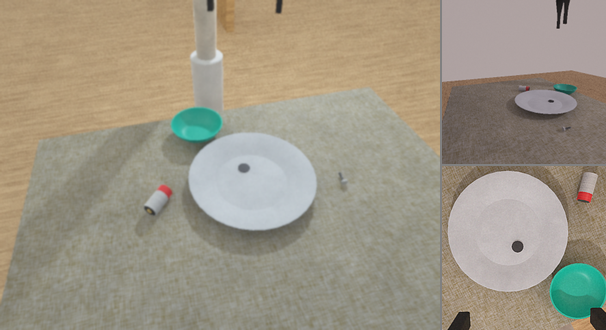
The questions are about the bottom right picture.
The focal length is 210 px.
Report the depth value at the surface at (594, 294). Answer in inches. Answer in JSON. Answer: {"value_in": 16.5}
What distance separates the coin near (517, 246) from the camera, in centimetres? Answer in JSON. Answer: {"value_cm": 41.5}
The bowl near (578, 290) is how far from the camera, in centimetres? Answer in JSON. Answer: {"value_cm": 42.6}
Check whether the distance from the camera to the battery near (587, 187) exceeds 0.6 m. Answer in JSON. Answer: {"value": false}
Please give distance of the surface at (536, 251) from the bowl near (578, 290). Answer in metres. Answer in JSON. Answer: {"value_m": 0.114}
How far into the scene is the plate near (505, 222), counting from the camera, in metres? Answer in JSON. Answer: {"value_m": 0.412}
